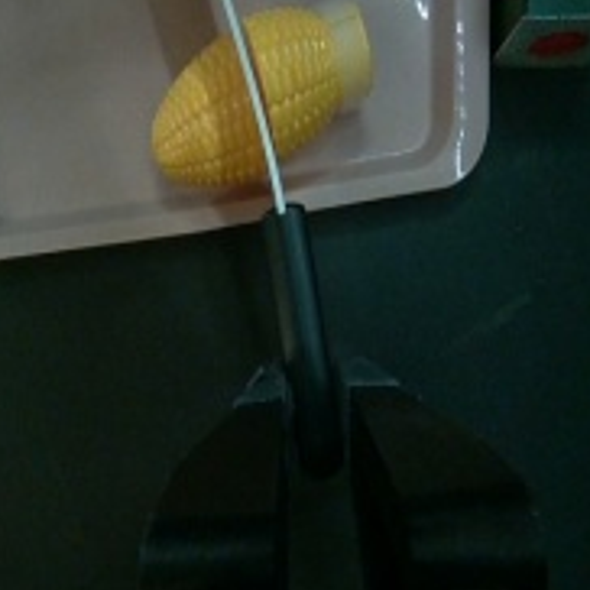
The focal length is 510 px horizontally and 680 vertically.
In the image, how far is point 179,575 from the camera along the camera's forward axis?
0.232ft

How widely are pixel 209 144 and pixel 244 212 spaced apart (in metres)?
0.03

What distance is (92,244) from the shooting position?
0.19 metres

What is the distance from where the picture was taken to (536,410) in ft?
0.63

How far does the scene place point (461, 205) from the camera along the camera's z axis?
0.638 feet

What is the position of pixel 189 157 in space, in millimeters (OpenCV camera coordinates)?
(-34, -34, 166)

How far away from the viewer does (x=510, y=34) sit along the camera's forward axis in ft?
0.56

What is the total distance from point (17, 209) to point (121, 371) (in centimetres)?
6.4

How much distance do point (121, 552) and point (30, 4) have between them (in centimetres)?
16.7

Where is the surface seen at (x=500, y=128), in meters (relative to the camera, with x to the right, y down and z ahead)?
(0.078, -0.048, 0.194)

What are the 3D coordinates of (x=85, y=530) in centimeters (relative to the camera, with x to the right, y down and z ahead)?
(-8.4, 7.1, 20.2)

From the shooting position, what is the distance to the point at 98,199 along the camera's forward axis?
20.0 centimetres

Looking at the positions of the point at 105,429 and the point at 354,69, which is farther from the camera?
the point at 105,429

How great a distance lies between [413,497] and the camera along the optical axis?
75mm

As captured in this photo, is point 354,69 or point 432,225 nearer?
point 354,69

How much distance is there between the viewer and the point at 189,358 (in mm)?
200

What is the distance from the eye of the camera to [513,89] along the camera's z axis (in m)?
0.19

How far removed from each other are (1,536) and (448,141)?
0.21 m

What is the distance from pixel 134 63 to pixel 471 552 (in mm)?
182

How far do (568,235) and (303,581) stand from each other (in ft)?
0.47
